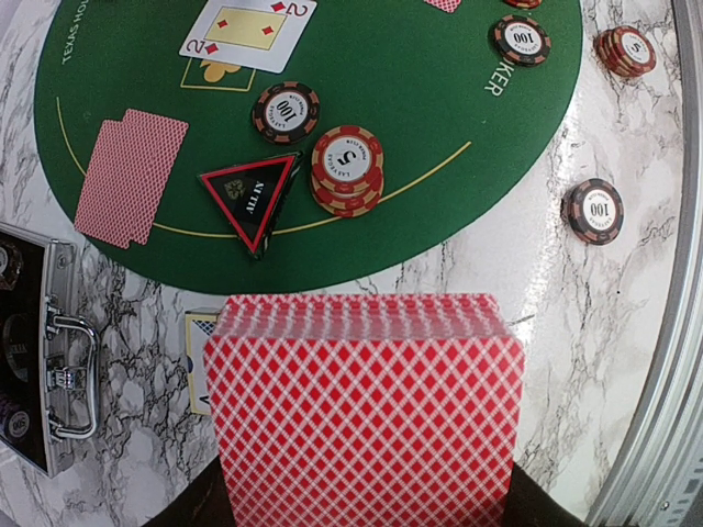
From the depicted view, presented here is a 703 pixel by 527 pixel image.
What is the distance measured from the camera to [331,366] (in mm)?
63

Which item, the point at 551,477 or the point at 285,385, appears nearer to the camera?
the point at 285,385

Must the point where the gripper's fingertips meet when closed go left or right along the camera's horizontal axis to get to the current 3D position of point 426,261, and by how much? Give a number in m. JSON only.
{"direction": "right", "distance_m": 0.039}

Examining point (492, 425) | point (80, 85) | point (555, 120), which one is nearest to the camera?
point (492, 425)

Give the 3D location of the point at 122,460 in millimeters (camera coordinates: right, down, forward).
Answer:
(-194, 156, 235)

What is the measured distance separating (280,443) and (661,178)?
0.286m

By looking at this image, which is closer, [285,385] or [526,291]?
[285,385]

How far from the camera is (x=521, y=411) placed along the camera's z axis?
212mm

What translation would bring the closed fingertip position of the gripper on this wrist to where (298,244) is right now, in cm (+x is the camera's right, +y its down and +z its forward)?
(-3.6, -6.9, 12.4)

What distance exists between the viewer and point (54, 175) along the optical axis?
0.230 m

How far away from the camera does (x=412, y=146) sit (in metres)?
0.210

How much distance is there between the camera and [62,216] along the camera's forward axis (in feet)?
0.762

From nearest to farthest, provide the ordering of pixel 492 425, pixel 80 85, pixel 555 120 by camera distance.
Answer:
1. pixel 492 425
2. pixel 555 120
3. pixel 80 85

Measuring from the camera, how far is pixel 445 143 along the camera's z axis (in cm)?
20.8

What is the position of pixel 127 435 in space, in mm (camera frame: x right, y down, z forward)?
(-181, 129, 234)

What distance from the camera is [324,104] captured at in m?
0.212

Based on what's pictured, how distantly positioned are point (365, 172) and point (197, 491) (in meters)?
0.173

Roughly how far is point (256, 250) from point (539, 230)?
0.170 m

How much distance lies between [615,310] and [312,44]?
26.7 cm

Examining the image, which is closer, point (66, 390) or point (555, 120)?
point (555, 120)

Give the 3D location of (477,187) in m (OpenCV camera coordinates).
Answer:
(0.070, -0.050, 0.208)

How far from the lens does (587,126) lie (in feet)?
0.663

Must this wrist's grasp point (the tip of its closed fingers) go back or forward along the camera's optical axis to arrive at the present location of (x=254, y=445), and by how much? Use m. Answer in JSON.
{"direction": "back", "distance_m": 0.026}

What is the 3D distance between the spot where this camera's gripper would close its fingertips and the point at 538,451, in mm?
184

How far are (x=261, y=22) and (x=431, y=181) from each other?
0.538 feet

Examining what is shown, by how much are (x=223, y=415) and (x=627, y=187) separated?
0.263m

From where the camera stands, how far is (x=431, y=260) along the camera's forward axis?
0.699ft
